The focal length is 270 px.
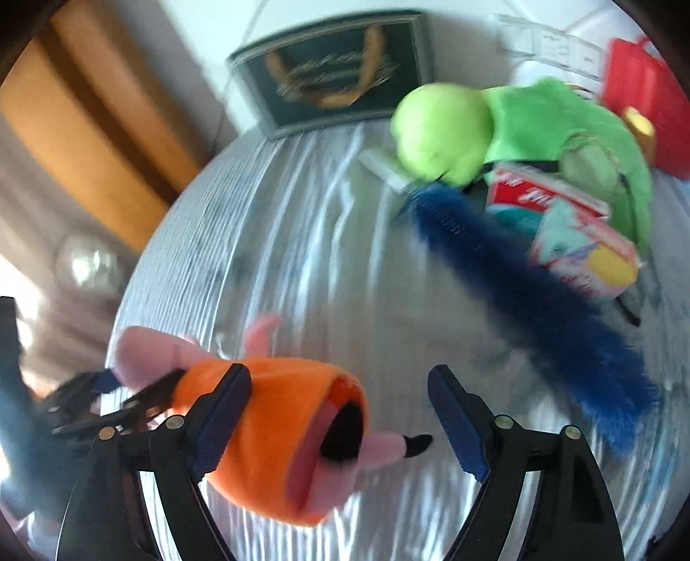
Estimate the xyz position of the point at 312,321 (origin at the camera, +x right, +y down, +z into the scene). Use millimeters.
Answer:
(-24, 24, 231)

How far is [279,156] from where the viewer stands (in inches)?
14.54

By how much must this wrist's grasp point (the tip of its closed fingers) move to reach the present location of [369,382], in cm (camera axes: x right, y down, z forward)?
(2.2, 3.1, 6.6)

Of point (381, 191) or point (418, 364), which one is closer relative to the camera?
point (418, 364)

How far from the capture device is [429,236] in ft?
0.751

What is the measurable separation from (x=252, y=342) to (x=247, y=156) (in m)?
0.346

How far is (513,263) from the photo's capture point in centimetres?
17.6

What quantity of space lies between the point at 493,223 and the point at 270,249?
8.91 inches

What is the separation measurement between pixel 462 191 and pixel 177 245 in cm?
38.4

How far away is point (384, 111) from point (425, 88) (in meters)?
0.149

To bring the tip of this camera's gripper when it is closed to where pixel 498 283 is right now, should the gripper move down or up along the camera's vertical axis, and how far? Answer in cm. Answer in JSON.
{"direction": "up", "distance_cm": 4.5}

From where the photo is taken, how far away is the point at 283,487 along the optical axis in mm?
77

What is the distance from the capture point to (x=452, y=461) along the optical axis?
152 millimetres

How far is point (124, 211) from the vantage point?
523mm

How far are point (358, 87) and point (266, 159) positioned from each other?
0.184 metres

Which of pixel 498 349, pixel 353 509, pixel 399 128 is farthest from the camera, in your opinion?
pixel 399 128

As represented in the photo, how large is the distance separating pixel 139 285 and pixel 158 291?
2.75 inches

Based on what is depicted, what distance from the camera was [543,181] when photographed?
0.493 ft

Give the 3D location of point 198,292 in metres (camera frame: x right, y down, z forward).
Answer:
(-0.170, -0.002, 0.287)

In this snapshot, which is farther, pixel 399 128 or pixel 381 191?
pixel 381 191

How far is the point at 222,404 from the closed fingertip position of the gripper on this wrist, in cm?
6.4

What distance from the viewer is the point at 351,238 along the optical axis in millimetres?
258

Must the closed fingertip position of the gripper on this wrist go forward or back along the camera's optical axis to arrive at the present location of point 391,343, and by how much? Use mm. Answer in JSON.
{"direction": "forward", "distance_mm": 75}

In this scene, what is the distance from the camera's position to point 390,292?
223 millimetres

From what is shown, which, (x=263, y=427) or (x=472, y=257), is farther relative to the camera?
(x=472, y=257)

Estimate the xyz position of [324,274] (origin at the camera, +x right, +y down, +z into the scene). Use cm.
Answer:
(-1.4, -1.8, 24.8)

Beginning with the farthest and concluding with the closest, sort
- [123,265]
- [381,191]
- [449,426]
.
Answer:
1. [123,265]
2. [381,191]
3. [449,426]
